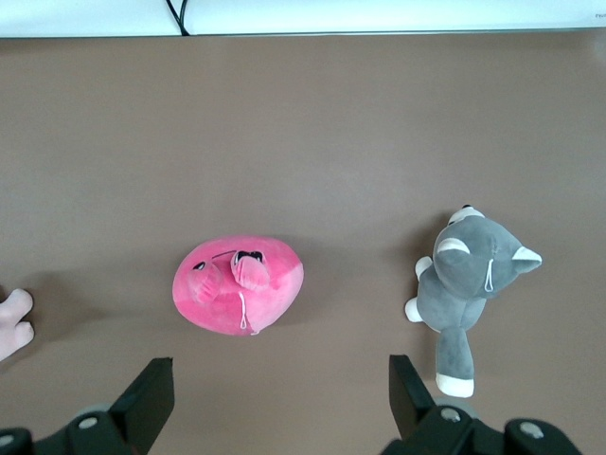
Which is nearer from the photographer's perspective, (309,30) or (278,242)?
(278,242)

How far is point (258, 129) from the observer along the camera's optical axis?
61.4 centimetres

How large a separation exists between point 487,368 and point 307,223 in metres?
0.41

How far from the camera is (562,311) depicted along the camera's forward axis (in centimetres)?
63.8

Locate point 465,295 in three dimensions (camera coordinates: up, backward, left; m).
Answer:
(-0.093, -0.511, -0.224)

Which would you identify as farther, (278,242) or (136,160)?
(136,160)

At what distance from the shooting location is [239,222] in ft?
2.02

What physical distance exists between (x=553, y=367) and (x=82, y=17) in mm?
968

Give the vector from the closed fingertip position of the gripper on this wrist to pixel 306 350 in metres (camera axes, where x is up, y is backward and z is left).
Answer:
(-0.148, -0.465, -0.013)

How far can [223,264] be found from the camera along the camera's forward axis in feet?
1.53

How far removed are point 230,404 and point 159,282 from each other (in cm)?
24.1

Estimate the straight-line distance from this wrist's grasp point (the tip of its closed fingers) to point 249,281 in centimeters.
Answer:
28.8

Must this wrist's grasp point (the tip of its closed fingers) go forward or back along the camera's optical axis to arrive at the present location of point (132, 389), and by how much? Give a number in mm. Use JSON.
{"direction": "back", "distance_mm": 41}

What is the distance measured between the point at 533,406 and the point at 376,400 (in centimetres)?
28.1

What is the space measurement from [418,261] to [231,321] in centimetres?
32.9

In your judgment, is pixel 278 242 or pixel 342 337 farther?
pixel 342 337

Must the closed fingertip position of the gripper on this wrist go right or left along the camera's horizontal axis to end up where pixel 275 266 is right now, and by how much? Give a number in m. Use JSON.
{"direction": "left", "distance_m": 0.030}

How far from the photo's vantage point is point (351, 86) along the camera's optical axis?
2.023ft

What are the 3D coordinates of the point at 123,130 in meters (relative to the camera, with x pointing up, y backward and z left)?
(0.164, -0.607, 0.303)

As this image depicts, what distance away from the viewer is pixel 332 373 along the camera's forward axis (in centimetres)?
63.1

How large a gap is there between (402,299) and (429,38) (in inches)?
17.61

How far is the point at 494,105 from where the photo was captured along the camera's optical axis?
0.62m

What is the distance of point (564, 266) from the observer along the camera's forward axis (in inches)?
25.04

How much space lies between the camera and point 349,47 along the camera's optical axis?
2.018 feet

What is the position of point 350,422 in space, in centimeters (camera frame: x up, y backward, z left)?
(-33.7, -63.5, -7.9)
